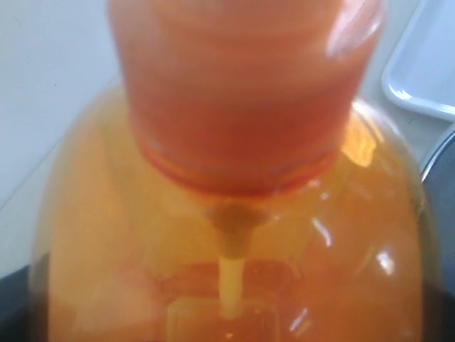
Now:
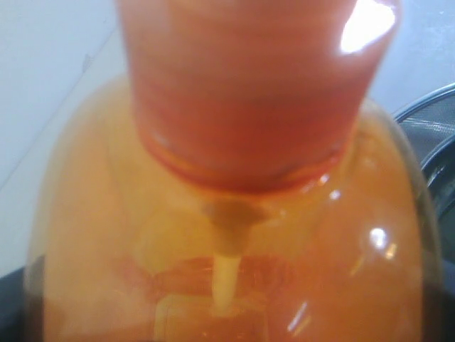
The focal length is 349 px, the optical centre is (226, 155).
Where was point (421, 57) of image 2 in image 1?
out of view
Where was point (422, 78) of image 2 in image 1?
out of view
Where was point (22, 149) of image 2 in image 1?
[84, 102]
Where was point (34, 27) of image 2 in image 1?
out of view
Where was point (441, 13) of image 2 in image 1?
out of view
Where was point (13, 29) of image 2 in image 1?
out of view
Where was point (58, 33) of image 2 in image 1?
out of view
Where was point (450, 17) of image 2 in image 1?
out of view
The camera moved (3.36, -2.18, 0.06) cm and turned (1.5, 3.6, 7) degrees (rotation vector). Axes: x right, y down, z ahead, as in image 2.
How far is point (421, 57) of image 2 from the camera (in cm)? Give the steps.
In image 1: out of view, so can't triangulate
Depth by eye ≈ 29.5 cm
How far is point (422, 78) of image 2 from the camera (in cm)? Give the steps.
In image 1: out of view, so can't triangulate
Depth by eye ≈ 28.6 cm
